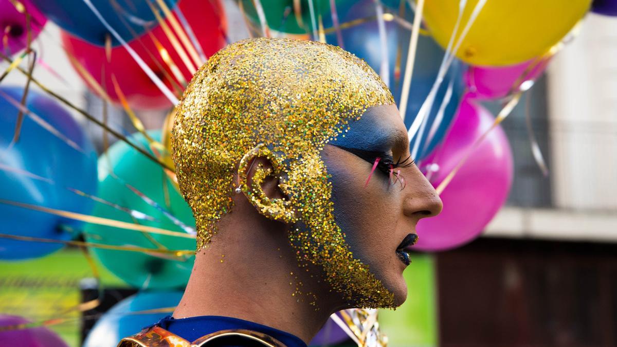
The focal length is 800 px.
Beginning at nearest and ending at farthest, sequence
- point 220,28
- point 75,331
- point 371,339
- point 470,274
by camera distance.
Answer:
1. point 371,339
2. point 220,28
3. point 75,331
4. point 470,274

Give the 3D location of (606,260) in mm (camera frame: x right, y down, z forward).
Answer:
(3326, 976, 8914)

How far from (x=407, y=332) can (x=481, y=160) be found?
412 cm

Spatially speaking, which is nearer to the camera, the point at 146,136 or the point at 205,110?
the point at 205,110

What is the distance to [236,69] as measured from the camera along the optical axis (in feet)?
4.91

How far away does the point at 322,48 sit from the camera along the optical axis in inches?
61.4

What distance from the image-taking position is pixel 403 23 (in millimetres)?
2523

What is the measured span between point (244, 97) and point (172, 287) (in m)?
1.66

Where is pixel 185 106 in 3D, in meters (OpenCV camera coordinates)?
(-0.24, -0.13, 1.55)

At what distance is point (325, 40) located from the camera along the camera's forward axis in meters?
2.67

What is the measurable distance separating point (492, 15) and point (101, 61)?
53.4 inches

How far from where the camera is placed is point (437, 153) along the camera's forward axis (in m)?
2.81

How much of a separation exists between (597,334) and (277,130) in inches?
312

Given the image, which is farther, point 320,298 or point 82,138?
point 82,138

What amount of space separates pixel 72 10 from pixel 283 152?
49.3 inches

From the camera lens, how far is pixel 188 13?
275 centimetres

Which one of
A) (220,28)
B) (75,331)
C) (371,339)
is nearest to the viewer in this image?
(371,339)

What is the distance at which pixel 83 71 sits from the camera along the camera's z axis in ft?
8.79

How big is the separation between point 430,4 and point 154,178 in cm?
114

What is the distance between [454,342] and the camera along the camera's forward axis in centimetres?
789

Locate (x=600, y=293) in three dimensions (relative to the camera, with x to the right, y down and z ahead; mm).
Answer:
(3174, 1301, 8672)

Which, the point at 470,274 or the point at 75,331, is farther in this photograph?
the point at 470,274

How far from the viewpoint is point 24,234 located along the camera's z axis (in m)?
2.59
